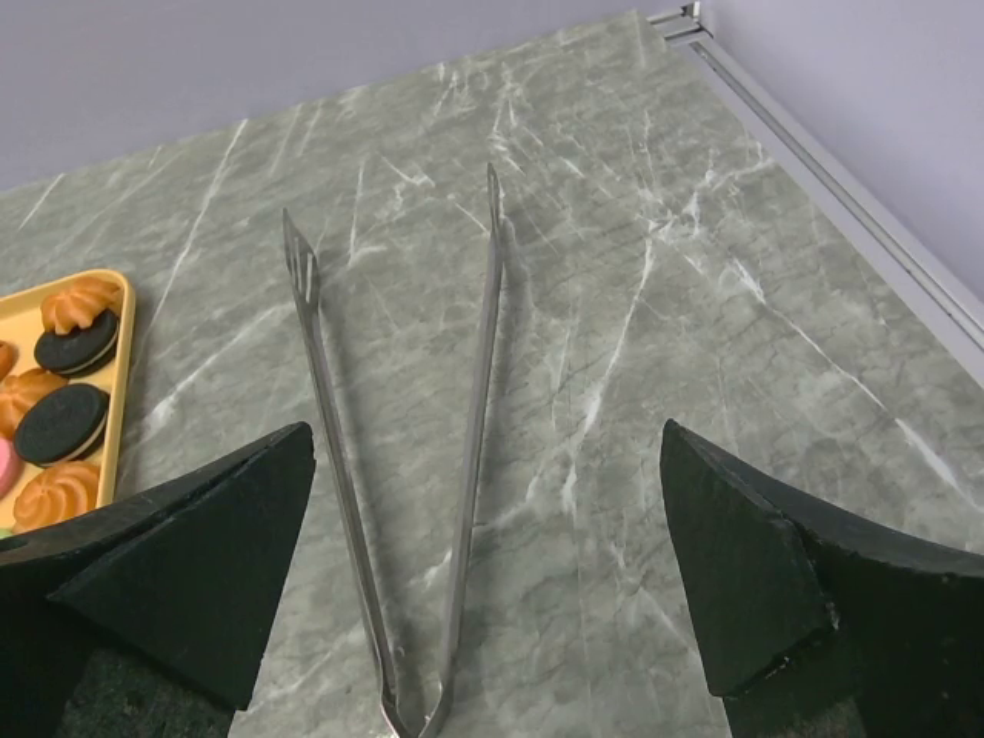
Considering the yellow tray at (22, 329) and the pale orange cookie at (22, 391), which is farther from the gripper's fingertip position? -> yellow tray
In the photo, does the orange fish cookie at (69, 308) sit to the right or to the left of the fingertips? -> left
